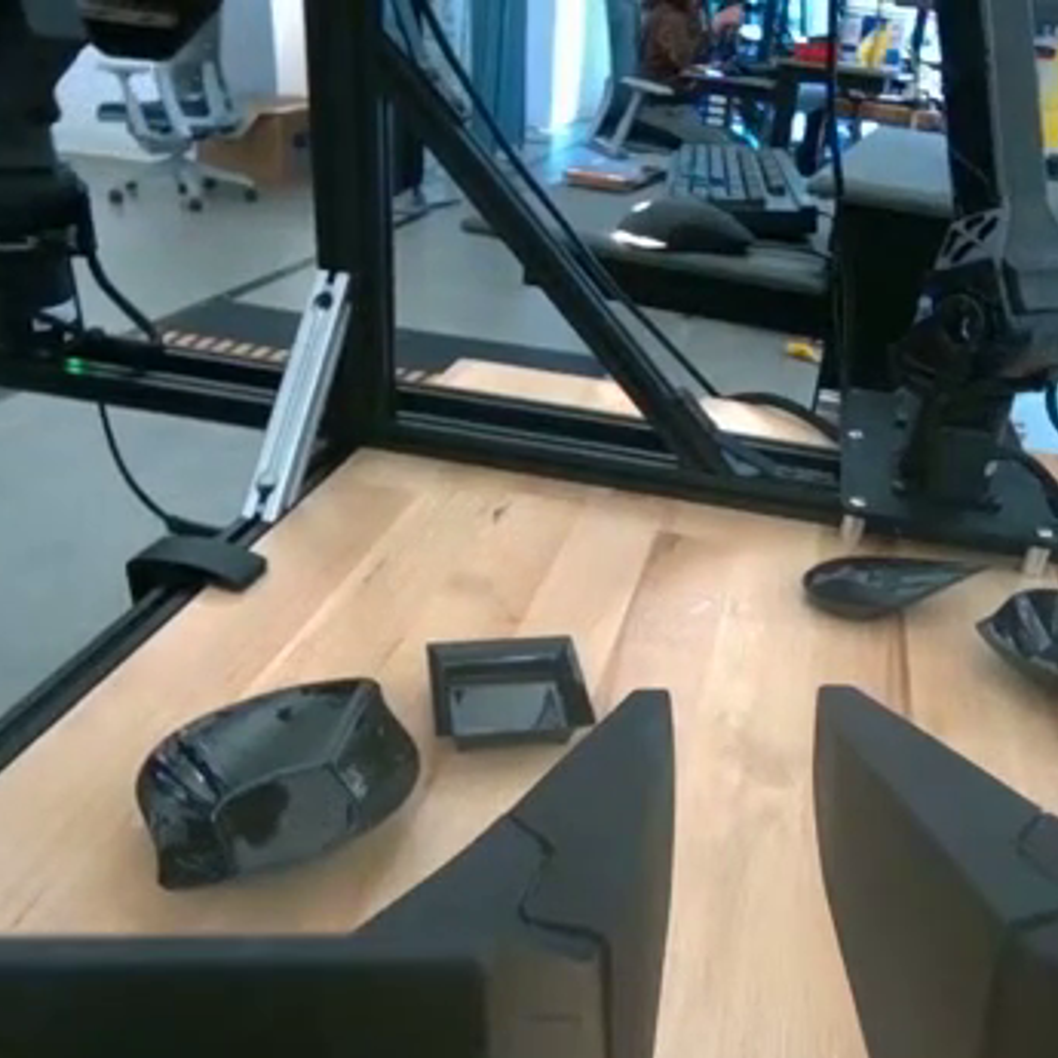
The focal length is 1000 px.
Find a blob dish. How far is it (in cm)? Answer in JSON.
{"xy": [283, 765], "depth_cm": 33.8}
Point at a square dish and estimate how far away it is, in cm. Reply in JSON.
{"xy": [504, 688], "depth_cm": 40.9}
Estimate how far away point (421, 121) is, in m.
0.530
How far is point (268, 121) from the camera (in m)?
4.827
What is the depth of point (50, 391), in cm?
65.4
